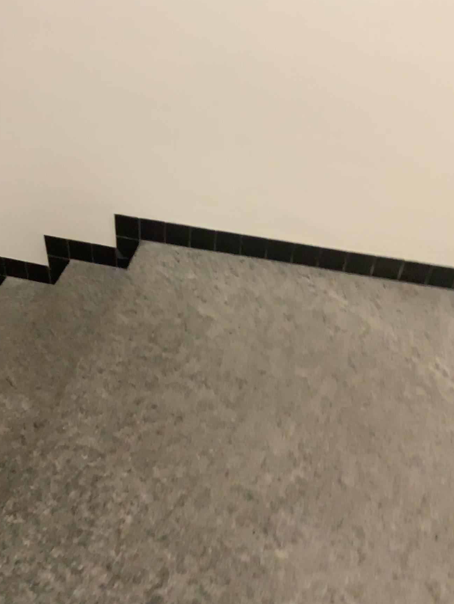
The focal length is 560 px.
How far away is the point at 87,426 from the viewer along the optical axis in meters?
1.52

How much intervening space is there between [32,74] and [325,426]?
4.73 feet

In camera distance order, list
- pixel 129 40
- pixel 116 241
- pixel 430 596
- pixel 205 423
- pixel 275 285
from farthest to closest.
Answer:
pixel 116 241 > pixel 275 285 > pixel 129 40 > pixel 205 423 > pixel 430 596

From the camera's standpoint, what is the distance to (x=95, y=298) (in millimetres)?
2133

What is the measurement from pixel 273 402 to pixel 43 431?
663 millimetres

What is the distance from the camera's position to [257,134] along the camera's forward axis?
1.81 m

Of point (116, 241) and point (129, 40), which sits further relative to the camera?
point (116, 241)

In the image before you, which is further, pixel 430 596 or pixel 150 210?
pixel 150 210

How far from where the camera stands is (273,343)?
180cm

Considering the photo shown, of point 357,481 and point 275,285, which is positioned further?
point 275,285

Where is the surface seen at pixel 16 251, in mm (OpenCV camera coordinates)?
(-876, -210, 2311)

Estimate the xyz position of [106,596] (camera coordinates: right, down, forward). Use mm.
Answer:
(-258, 629, 1195)

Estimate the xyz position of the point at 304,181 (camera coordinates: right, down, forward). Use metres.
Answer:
(0.26, -0.41, 1.89)

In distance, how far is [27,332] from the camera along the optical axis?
200cm

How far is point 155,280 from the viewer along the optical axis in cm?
201

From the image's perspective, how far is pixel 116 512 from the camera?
133 centimetres

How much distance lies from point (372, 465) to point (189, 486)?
48 centimetres

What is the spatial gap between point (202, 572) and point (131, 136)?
1356mm

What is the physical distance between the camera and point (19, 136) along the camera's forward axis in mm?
1962

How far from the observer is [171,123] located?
1.83 m

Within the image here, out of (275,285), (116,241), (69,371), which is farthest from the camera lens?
(116,241)

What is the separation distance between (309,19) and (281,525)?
1.35 meters

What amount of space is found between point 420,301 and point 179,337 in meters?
0.88
